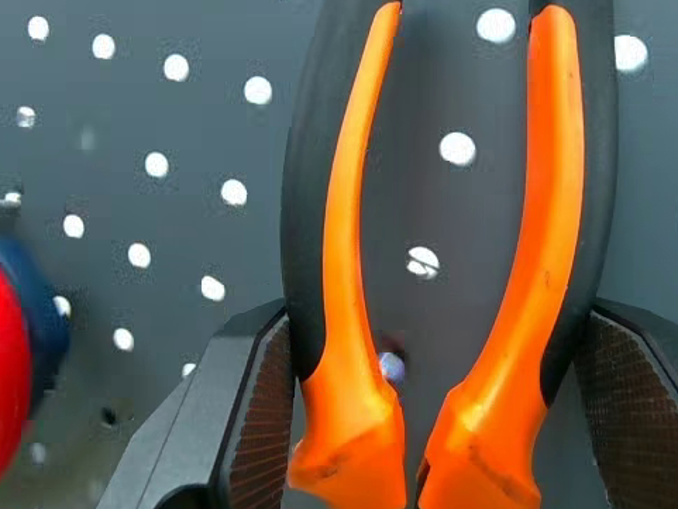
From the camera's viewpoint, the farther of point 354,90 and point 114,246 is point 114,246.
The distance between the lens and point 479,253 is 11 cm.
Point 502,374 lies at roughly 8 cm from the camera.
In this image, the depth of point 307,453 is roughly 9 cm.
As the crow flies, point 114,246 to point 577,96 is 11 cm.
